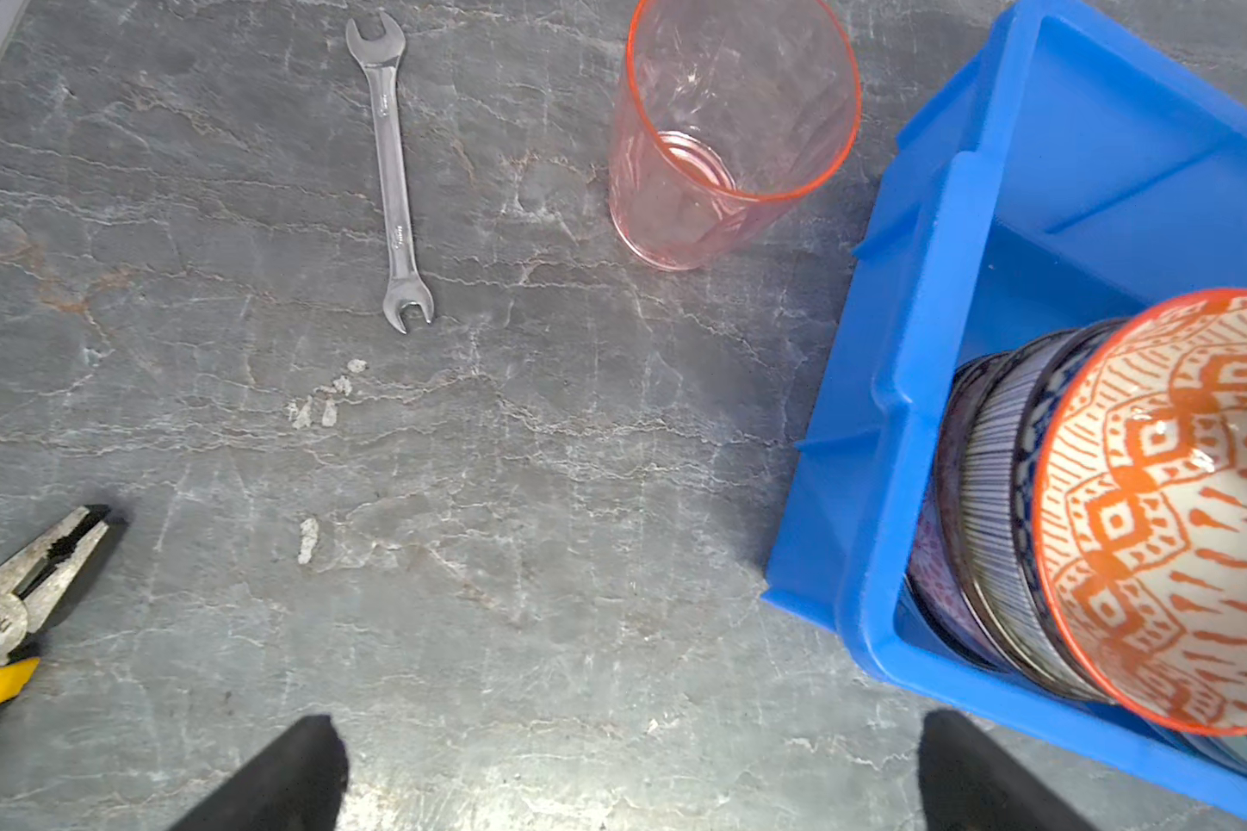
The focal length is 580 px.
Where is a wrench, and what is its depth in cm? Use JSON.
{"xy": [394, 172], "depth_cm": 25.7}
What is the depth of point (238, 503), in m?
0.232
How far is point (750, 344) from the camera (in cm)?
28.4
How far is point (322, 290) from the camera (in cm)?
24.7
